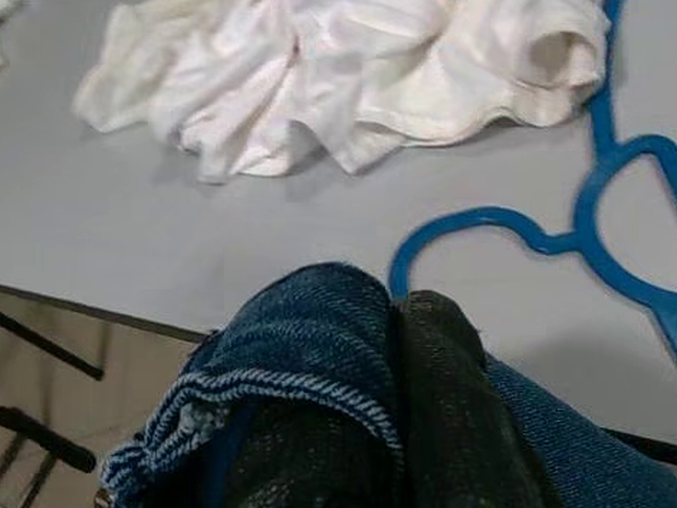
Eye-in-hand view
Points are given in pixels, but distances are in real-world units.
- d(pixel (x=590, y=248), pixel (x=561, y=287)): 0.017 meters
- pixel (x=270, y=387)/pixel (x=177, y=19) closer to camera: pixel (x=270, y=387)
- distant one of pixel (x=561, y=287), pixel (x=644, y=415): pixel (x=561, y=287)
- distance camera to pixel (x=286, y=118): 0.277 meters
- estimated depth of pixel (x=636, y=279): 0.192 meters
